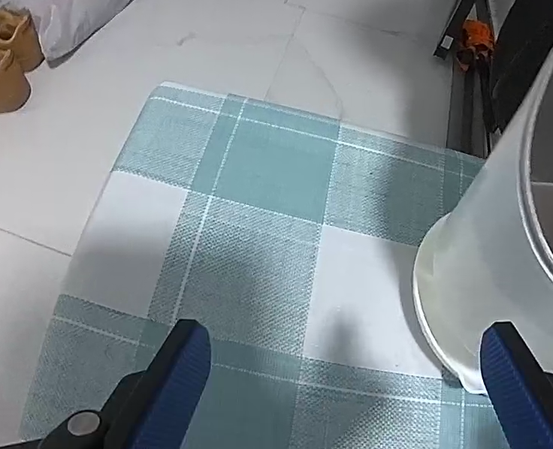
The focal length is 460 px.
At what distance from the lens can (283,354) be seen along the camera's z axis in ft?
0.674

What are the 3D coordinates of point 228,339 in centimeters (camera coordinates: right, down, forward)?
(-2.2, 5.2, 20.6)

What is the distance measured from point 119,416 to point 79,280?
14.6 cm

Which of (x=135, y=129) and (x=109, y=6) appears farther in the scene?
(x=109, y=6)

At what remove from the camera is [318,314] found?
21.8cm

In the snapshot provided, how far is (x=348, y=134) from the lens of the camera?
281 millimetres

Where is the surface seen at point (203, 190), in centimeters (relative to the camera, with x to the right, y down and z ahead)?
(-3.9, -1.8, 24.5)

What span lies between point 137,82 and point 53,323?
2.465 feet

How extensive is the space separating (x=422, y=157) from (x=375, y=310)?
0.367 feet

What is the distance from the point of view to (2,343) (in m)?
0.573

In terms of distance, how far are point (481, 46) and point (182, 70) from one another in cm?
67.9

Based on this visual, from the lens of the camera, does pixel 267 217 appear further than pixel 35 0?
No

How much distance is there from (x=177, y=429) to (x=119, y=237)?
149mm

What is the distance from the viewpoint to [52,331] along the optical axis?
19.3 cm

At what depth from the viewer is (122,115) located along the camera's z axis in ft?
2.647

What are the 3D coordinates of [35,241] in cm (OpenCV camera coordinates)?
(-38.1, 2.8, 65.9)

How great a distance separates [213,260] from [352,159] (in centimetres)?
10.5

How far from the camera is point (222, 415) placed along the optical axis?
187mm

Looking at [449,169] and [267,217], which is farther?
[449,169]

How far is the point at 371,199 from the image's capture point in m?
0.259

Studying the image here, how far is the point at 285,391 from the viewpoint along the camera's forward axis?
0.197 metres

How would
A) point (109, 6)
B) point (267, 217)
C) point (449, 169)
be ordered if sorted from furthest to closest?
point (109, 6), point (449, 169), point (267, 217)

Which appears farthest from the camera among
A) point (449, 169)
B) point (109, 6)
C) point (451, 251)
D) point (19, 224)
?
point (109, 6)
